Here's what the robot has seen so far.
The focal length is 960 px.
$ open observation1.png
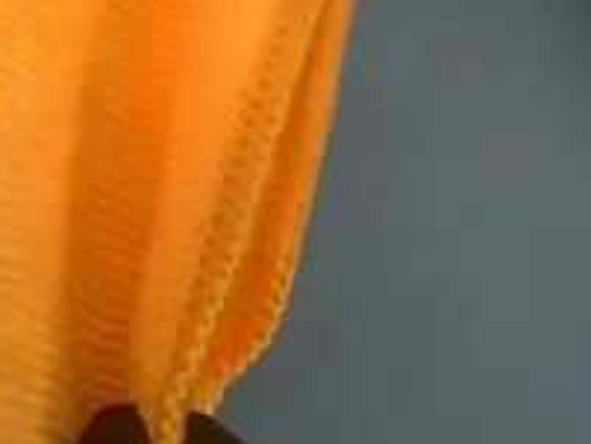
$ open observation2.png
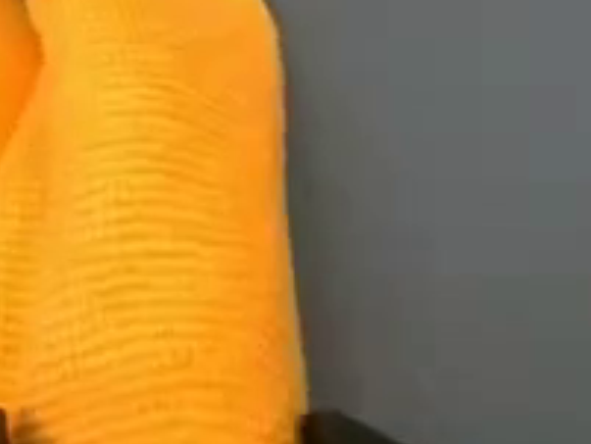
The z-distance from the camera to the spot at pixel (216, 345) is 0.10 metres.
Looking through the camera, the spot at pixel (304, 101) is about 0.17 metres away.
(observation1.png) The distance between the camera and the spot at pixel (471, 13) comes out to 0.19 metres.
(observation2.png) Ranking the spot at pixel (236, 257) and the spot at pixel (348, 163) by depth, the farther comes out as the spot at pixel (348, 163).
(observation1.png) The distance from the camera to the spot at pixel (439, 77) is 0.18 metres.
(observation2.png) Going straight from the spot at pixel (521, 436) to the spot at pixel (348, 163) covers 0.05 metres.
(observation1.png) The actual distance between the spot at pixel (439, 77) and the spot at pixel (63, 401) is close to 0.10 metres.
